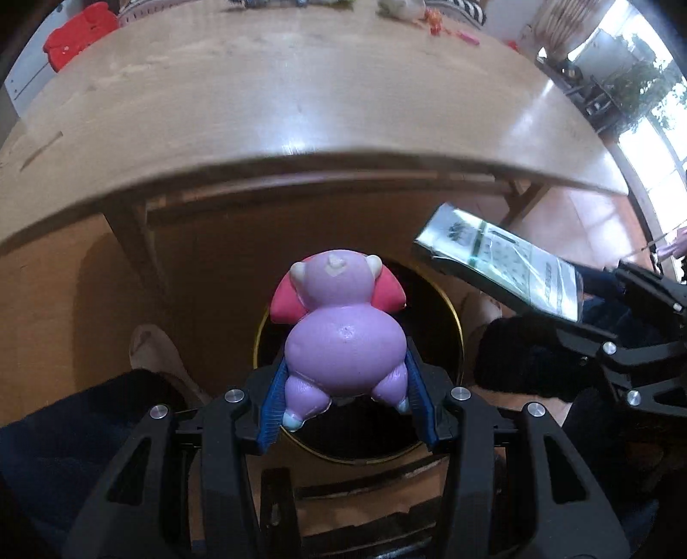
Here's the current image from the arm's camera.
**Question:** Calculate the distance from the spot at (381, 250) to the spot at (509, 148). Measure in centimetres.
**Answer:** That's roughly 44.5 cm.

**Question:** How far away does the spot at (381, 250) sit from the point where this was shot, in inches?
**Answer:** Roughly 23.5 in from the viewpoint.

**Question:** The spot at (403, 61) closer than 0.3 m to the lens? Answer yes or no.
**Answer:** yes

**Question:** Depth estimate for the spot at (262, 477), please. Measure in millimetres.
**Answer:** Estimated at 378 mm.

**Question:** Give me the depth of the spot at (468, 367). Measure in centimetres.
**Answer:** Looks like 46.3 cm.

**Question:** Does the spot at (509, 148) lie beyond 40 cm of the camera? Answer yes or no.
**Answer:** no

